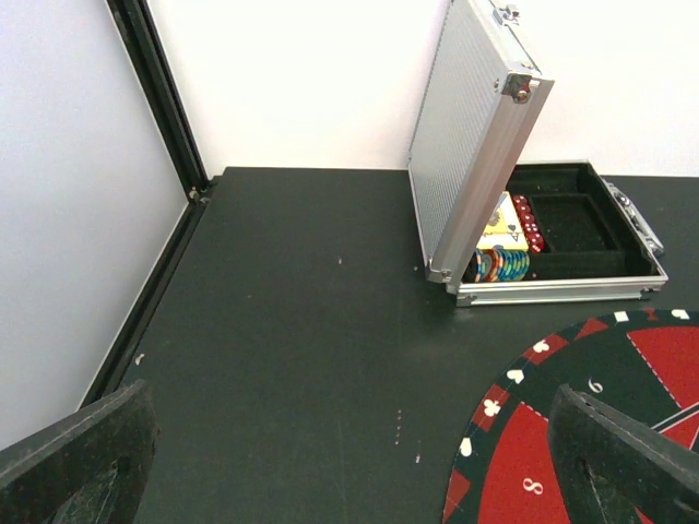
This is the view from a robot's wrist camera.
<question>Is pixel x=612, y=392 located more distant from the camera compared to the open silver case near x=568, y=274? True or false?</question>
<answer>false</answer>
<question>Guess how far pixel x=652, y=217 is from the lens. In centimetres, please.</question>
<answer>51.8</answer>
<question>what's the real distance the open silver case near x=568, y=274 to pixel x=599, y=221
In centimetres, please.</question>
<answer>10.0</answer>
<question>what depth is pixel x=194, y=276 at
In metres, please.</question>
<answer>0.482</answer>
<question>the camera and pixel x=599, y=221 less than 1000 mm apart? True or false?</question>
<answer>true</answer>
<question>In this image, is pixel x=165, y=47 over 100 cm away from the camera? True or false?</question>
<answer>false</answer>
